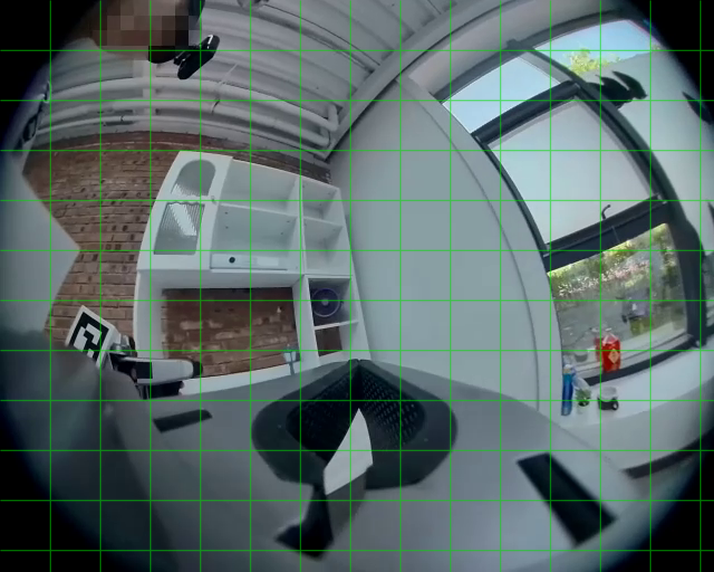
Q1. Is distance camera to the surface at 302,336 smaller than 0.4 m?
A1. no

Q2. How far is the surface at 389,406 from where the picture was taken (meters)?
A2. 0.073

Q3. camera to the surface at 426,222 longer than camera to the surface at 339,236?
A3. no

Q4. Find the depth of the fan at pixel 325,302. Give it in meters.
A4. 0.829

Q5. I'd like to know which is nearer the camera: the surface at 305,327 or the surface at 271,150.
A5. surface at 305,327

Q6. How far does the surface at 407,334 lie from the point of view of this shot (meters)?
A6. 0.836

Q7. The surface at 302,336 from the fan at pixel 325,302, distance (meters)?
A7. 0.215

